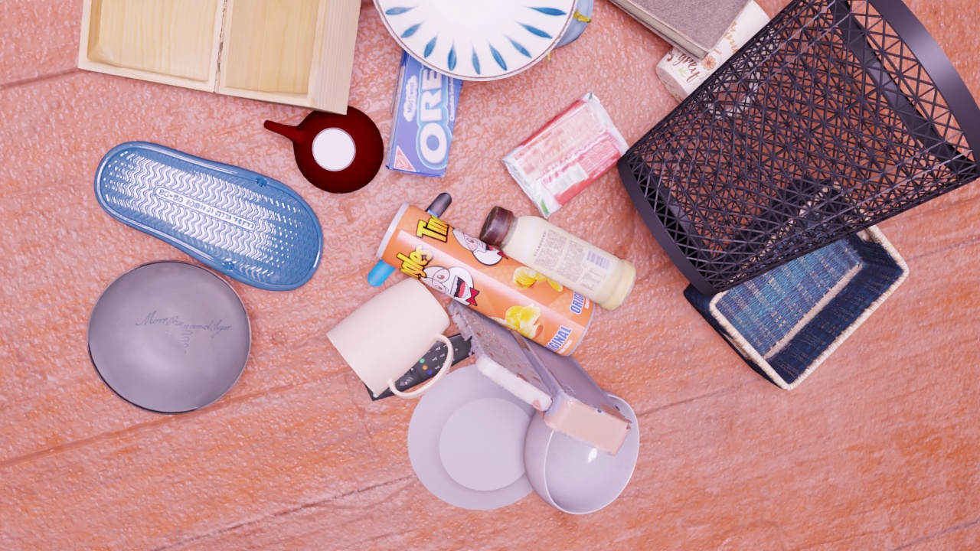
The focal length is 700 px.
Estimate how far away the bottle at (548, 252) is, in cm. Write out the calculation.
Opposite edges: (485, 220), (630, 293)
Actual size across the view ≈ 16.8 cm
Size in pixels = √((630 − 485)² + (293 − 220)²) = 162 px
Distance from the camera = focal length × actual size ÷ size in pixels = 700 × 16.8 ÷ 162 = 72.6 cm
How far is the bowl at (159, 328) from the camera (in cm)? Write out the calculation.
Opposite edges: (87, 337), (250, 337)
Actual size across the view ≈ 15.9 cm
Size in pixels = 250 − 87 = 163 px
Distance from the camera = focal length × actual size ÷ size in pixels = 700 × 15.9 ÷ 163 = 68.3 cm
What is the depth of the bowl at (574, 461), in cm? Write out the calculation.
Opposite edges: (607, 392), (607, 506)
Actual size across the view ≈ 12.2 cm
Size in pixels = 506 − 392 = 114 px
Distance from the camera = focal length × actual size ÷ size in pixels = 700 × 12.2 ÷ 114 = 74.9 cm
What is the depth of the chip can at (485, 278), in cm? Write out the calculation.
Opposite edges: (387, 228), (584, 335)
Actual size across the view ≈ 22.0 cm
Size in pixels = √((584 − 387)² + (335 − 228)²) = 224 px
Distance from the camera = focal length × actual size ÷ size in pixels = 700 × 22.0 ÷ 224 = 68.8 cm
